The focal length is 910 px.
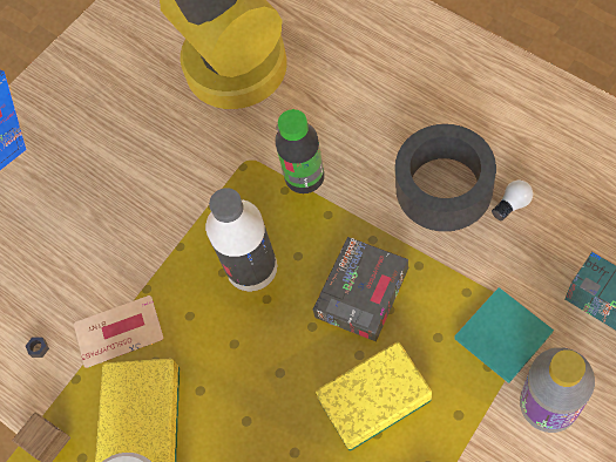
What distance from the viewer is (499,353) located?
0.911 meters

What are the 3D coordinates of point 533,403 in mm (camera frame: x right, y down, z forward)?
(209, 161, 834)

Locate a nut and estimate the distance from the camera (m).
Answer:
(40,351), 0.967 m

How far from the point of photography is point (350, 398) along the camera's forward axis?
888 mm

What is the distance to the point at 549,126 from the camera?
40.56 inches

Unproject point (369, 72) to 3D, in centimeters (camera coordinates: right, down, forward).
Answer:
(7.3, -19.1, 108.8)

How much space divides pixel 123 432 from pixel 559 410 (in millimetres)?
416

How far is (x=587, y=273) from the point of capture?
0.897 metres

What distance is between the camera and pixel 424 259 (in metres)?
0.975

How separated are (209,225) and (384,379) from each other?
0.746 ft

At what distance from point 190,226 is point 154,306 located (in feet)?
0.326

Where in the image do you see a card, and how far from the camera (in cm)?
(117, 331), 97.7 cm

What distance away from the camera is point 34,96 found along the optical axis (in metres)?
1.123

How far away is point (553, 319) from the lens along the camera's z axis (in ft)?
3.053

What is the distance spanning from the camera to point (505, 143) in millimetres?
1027
